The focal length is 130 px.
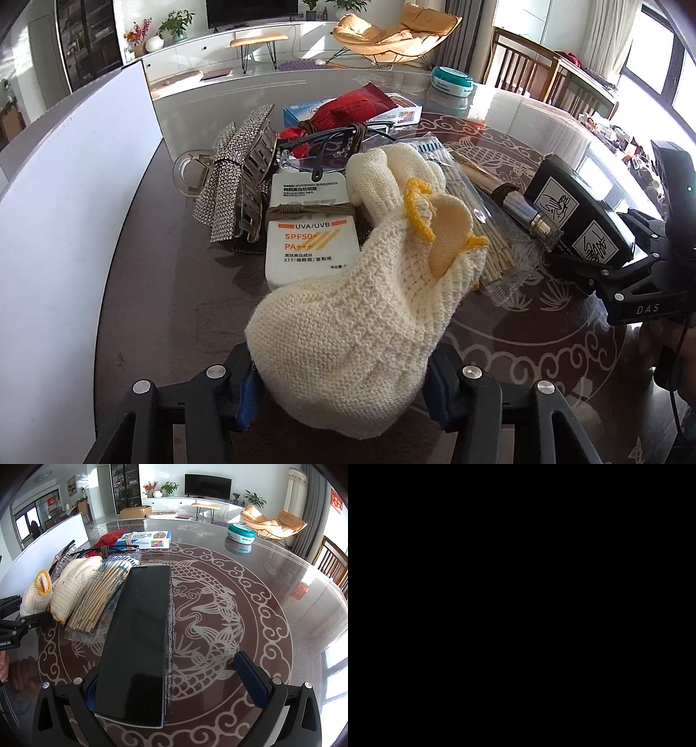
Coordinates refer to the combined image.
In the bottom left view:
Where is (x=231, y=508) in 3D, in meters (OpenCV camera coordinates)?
(0.985, -1.840, 1.661)

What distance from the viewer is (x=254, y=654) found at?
0.354 feet

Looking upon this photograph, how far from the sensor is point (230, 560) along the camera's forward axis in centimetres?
20.3

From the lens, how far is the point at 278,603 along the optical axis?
146mm

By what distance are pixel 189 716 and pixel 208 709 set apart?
1.6cm

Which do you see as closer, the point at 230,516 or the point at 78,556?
the point at 78,556

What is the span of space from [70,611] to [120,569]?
83 mm

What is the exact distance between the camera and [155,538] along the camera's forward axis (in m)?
0.21

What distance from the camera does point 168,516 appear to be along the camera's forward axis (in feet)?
6.56

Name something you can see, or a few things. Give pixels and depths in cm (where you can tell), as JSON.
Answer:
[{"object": "orange lounge chair", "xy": [273, 521]}, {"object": "white cabinet", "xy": [174, 503], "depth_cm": 197.8}, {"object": "television", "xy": [207, 484]}]

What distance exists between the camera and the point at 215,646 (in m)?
0.12

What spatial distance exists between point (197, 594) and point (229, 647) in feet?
0.23

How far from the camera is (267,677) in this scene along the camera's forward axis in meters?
0.07

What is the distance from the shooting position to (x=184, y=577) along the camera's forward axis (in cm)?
17.2

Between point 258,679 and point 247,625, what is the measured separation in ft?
0.24

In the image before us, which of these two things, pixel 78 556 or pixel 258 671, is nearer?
pixel 258 671

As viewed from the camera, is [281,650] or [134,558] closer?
[281,650]

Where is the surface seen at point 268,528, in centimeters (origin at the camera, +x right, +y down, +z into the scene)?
(100.7, -90.7, 95.1)
